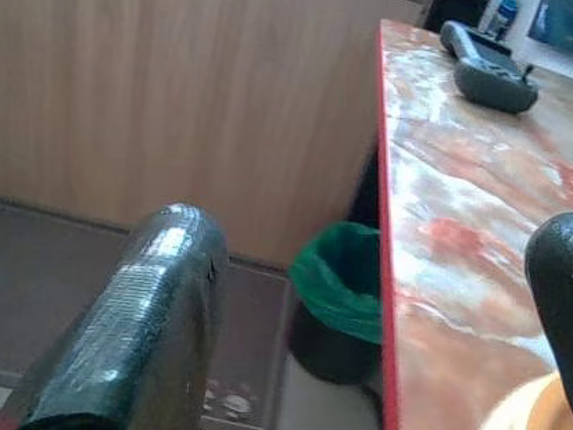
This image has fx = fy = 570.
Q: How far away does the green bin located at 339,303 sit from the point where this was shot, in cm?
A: It's 92.9 centimetres away.
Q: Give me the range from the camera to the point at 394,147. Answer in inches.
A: About 16.8 inches from the camera.
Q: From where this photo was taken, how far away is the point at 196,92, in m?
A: Maybe 1.106 metres.
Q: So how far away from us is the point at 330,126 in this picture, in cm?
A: Somewhere near 111.0 centimetres.
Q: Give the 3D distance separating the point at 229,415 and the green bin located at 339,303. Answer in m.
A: About 0.302 metres, straight-line.
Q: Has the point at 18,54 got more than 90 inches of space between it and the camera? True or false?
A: False
